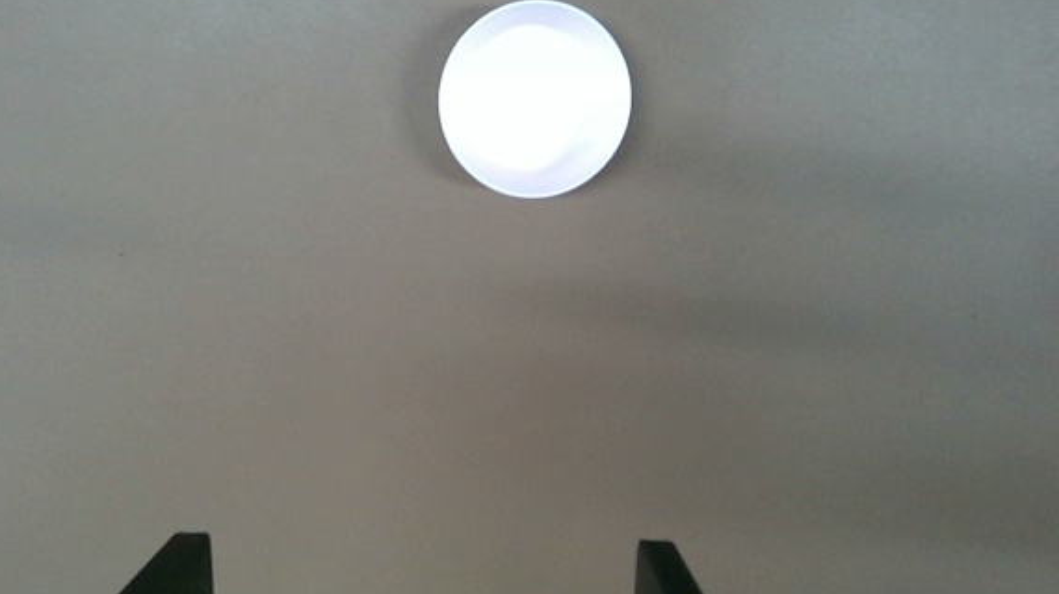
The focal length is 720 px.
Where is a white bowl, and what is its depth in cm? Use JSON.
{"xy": [534, 99], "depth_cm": 48.2}
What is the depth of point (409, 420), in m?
0.571
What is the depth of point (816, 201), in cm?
50.2
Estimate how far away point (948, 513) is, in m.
0.581
